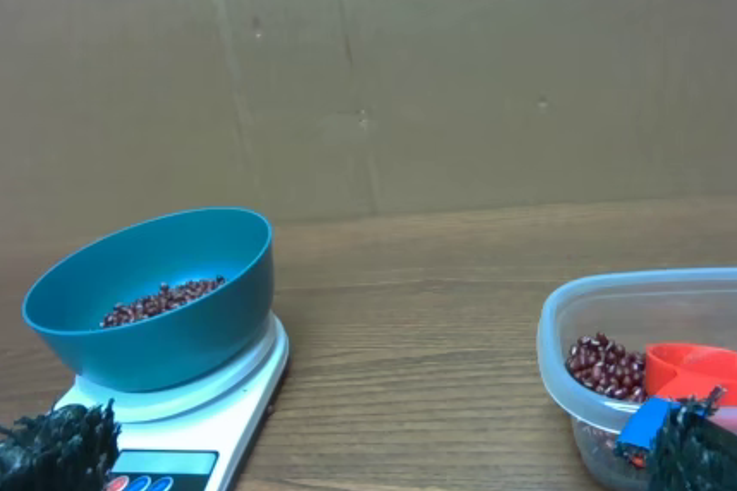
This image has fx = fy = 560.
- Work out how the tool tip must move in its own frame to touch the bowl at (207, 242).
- left: 15.0 centimetres, down: 12.7 centimetres, forward: 33.9 centimetres
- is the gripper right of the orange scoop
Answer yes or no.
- no
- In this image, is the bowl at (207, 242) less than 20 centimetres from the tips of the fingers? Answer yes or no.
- no
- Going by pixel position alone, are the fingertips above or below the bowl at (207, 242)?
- below
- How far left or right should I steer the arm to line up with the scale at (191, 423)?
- left: 12.4 centimetres
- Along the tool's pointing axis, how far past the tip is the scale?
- 19.4 centimetres
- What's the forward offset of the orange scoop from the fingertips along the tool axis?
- 14.6 centimetres
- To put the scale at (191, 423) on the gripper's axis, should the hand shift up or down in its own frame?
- down
